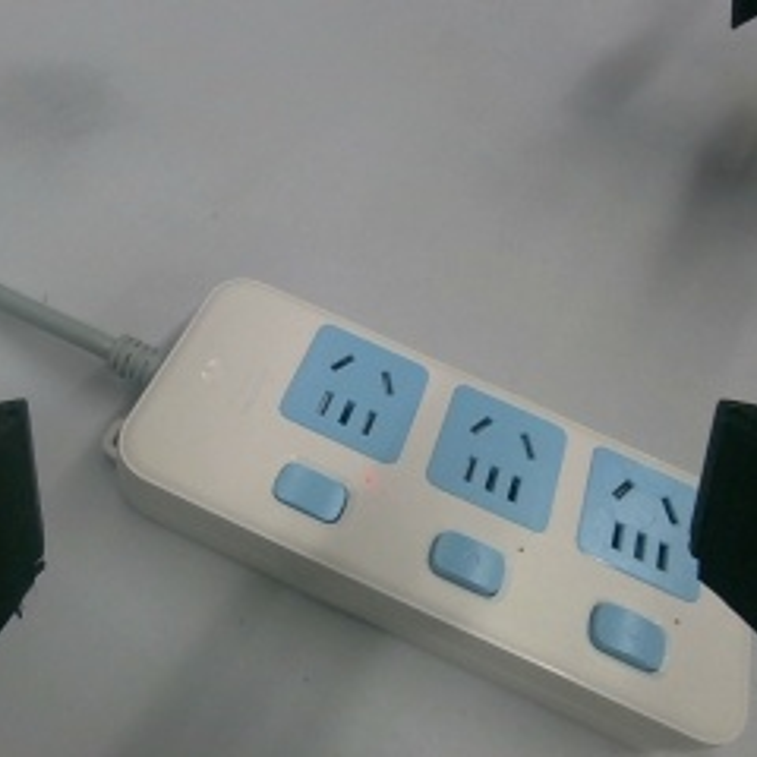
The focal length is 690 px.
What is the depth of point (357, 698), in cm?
17.2
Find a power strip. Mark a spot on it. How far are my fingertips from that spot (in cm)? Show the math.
Where the fingertips would meet: pixel (365, 418), depth ≈ 11.2 cm
Power strip: pixel (424, 487), depth ≈ 17.4 cm
Forward = object depth − fingertip depth = 17.4 − 11.2 = 6.2 cm
Right of the fingertips ≈ 2.1 cm
Down from the fingertips ≈ 2.1 cm
Distance = √(forward² + right² + down²) = √(6.2² + 2.1² + 2.1²) = 6.9 cm
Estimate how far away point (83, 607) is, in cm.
17.3
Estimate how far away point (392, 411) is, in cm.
18.4
